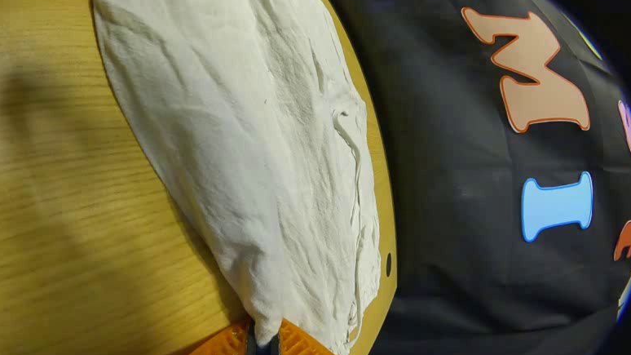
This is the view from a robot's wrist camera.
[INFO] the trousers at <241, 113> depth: 12 cm
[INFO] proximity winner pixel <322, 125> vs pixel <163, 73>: pixel <163, 73>
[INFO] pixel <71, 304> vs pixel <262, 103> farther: pixel <262, 103>
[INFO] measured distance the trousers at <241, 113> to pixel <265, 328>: 12 cm
